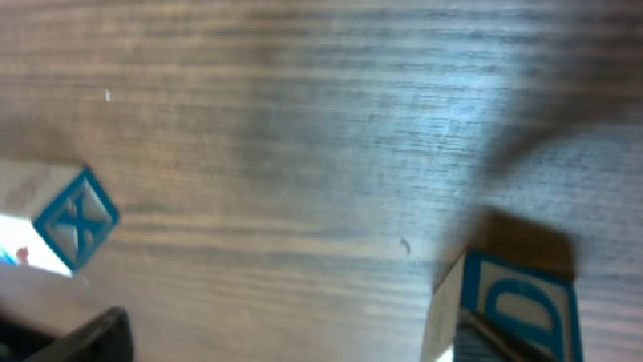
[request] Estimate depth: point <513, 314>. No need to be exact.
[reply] 11 centimetres.
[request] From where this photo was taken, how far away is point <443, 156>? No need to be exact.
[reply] 10 centimetres.
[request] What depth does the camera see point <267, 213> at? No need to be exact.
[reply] 14 centimetres.
